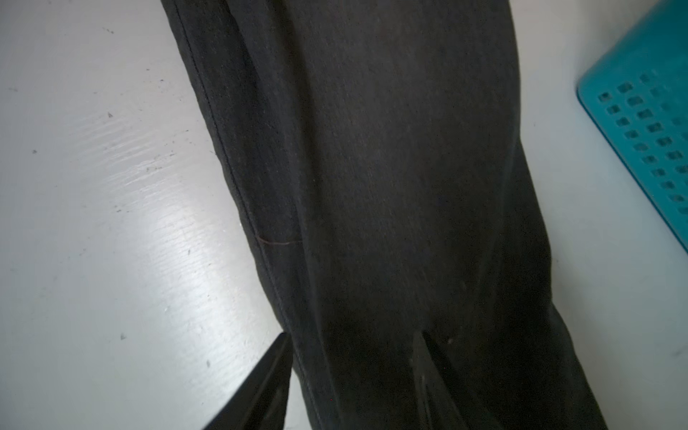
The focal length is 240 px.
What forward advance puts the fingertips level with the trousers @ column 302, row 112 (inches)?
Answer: 3.6 in.
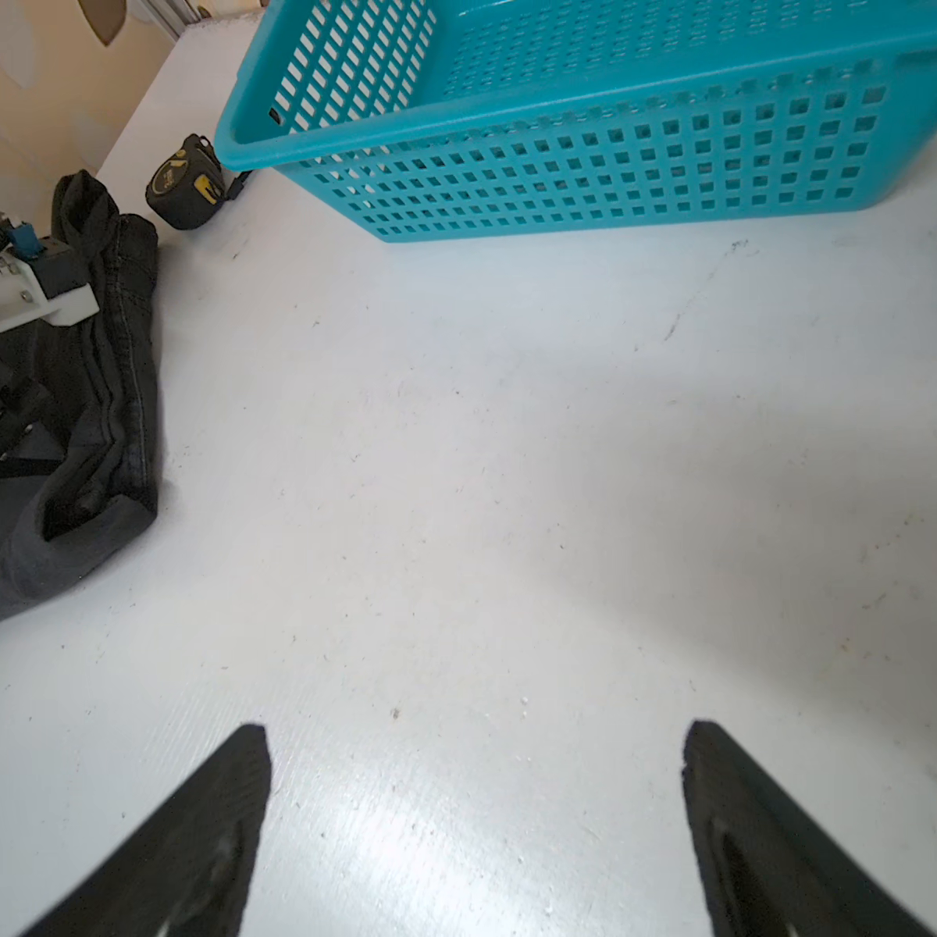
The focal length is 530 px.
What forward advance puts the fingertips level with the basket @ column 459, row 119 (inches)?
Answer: 6.8 in.
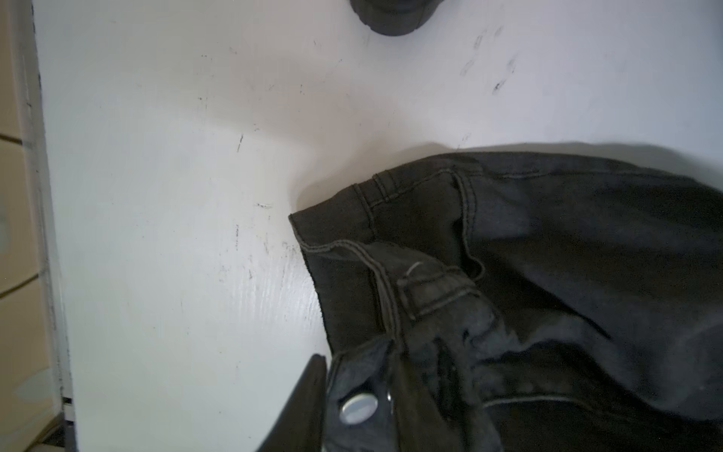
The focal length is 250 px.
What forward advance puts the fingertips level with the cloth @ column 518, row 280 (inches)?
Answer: 2.8 in.
